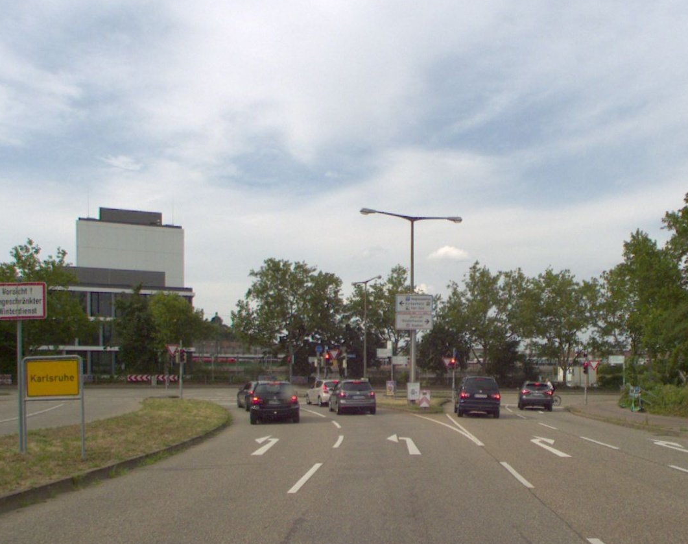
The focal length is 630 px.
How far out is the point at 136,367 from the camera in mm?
63975

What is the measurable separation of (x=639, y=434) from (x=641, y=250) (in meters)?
47.7

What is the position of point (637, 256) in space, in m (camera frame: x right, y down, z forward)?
(28.30, -1.44, 59.62)

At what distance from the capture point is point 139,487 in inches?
348

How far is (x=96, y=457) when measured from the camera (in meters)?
10.8

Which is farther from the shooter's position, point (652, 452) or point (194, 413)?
point (194, 413)

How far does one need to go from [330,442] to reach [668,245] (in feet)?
198

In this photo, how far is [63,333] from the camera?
57.5 meters

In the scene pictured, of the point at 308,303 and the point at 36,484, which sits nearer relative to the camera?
the point at 36,484

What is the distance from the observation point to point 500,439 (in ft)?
51.3

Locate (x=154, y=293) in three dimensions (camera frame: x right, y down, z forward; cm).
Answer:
(-1890, 246, 6558)

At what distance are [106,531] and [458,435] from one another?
1188 cm

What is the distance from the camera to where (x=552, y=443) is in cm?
1475

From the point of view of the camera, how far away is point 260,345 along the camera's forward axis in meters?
64.2

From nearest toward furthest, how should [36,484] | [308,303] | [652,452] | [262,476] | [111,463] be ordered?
[36,484] → [262,476] → [111,463] → [652,452] → [308,303]

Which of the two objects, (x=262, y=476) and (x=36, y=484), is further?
(x=262, y=476)

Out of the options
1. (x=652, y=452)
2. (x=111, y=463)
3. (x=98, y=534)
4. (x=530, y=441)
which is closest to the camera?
(x=98, y=534)

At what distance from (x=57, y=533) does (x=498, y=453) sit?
879 centimetres

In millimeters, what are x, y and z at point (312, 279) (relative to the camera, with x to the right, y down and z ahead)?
(-3027, 955, 65202)

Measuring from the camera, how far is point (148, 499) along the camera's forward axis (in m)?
7.85

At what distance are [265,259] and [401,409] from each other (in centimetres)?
3633

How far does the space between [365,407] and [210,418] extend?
7.37 m

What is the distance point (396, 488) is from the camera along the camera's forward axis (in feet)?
27.7
